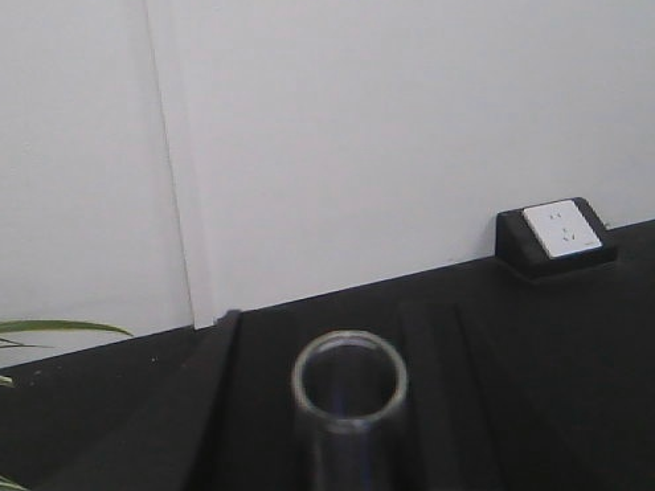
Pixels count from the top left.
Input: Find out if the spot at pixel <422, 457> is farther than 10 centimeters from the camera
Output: no
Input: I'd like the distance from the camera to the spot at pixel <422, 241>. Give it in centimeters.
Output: Maybe 92.0 centimeters.
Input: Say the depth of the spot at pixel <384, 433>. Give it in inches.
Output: I'd estimate 3.6 inches.
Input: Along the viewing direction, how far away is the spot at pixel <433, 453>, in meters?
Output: Depth: 0.083 meters.
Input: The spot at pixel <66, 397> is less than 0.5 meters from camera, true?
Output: no
